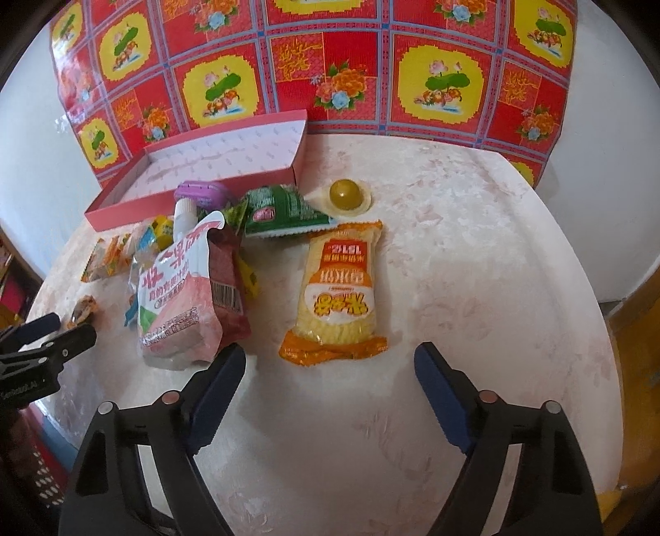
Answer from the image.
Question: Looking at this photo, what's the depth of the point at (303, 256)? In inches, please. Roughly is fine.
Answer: 7 inches

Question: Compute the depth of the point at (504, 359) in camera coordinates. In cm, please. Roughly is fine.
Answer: 11 centimetres

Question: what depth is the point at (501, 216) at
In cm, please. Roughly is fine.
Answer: 18 centimetres

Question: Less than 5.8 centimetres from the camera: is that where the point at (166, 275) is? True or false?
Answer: false

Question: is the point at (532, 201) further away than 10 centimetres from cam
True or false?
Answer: true

